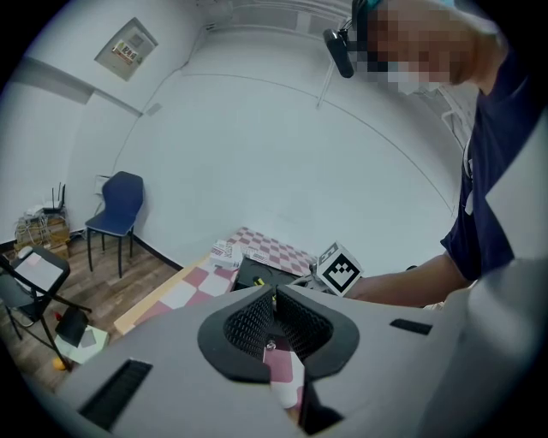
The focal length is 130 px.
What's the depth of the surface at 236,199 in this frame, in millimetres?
I'd say 1063 millimetres.

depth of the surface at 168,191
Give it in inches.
41.5 inches or so.

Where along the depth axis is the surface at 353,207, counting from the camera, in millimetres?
It's roughly 1064 millimetres from the lens.

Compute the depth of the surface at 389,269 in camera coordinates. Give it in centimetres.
It's about 117.8 centimetres away.

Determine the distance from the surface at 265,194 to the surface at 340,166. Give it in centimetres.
Somewhere around 69.7 centimetres.

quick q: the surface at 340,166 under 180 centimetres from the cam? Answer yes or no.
yes

